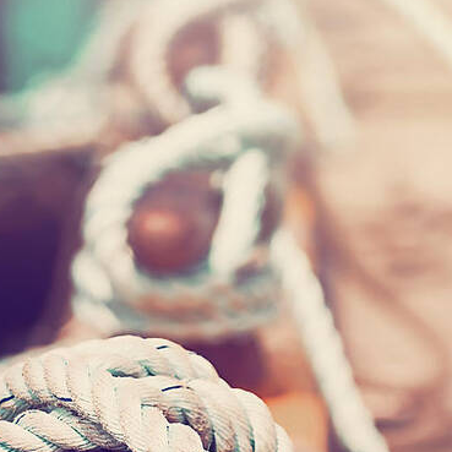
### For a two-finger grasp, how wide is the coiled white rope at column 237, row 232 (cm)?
20.3 cm

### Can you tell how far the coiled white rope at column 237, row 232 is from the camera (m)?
1.718 m

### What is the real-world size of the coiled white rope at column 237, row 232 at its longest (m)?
0.290 m

